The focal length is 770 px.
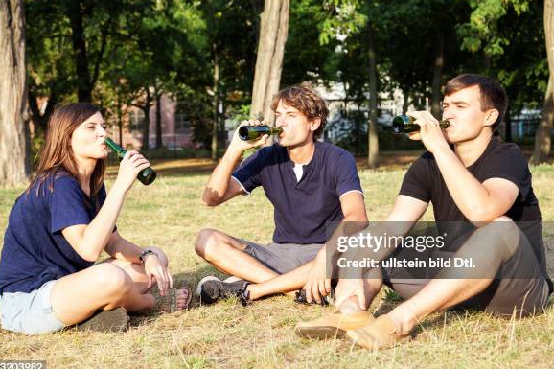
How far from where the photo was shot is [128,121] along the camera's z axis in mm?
50298

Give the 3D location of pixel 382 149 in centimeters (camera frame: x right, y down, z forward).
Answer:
(516, -168, 3731)

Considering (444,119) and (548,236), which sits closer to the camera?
(444,119)

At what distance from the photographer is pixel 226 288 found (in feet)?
17.2

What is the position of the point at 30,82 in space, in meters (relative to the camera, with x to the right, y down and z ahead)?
(-9.28, -3.82, 28.75)

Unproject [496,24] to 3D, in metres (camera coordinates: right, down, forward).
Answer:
(6.43, -4.68, 22.43)

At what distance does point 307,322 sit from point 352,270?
0.50 m

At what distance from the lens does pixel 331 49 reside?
3327cm

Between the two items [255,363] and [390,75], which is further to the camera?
[390,75]

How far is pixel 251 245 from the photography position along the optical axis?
552cm

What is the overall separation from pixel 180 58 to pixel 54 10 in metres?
10.6

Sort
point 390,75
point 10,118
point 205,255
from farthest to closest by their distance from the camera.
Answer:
1. point 390,75
2. point 10,118
3. point 205,255

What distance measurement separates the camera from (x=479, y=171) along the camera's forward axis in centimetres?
428

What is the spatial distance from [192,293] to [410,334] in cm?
197

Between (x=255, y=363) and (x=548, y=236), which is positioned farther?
(x=548, y=236)

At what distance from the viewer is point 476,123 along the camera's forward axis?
4.32 metres

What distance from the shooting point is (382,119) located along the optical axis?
41500 mm

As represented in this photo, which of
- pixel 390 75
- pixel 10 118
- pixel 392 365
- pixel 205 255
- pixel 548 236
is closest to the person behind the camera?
pixel 392 365

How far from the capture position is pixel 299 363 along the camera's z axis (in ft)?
12.0

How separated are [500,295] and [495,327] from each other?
8.2 inches

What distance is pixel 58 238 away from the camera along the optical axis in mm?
4310

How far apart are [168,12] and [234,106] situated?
825cm

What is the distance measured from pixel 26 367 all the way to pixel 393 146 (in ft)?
114
